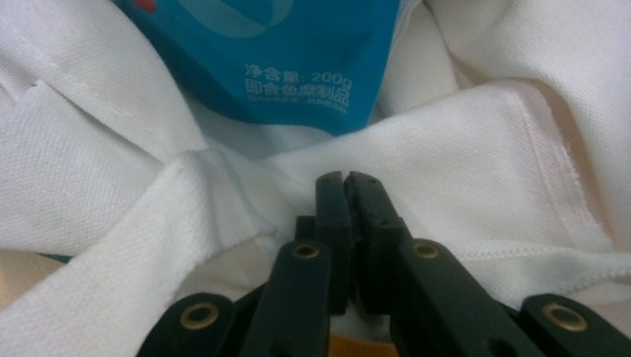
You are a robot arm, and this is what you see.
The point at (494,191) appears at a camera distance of 11.3 cm.
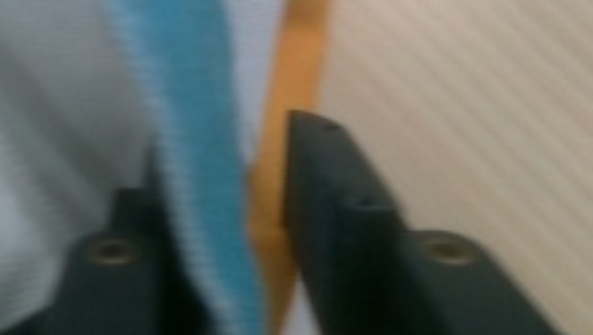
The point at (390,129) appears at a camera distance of 15.3 cm.
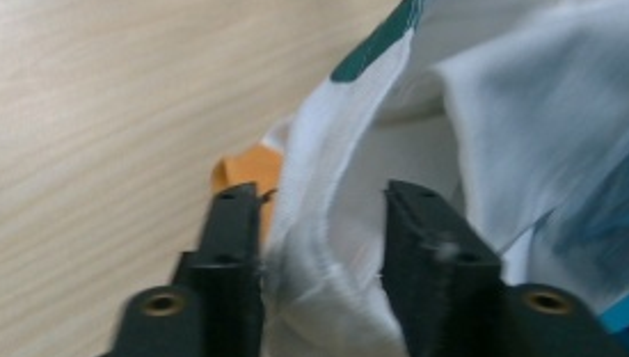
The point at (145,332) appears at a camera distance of 6.2 cm.
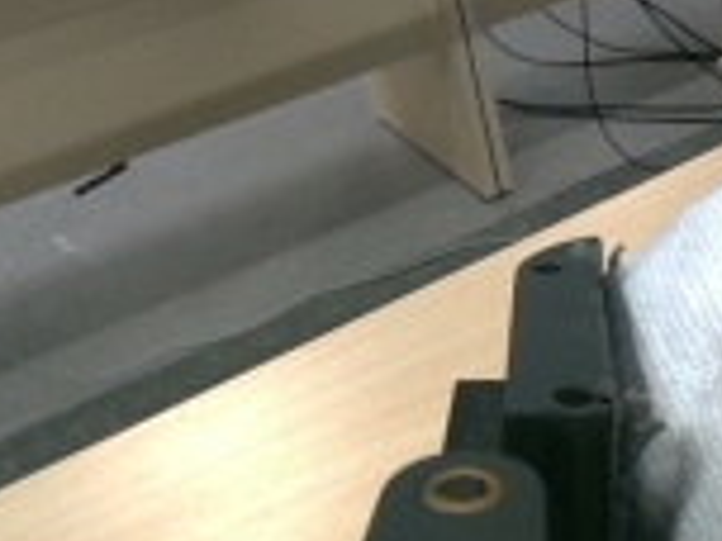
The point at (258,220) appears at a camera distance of 228.4 cm.
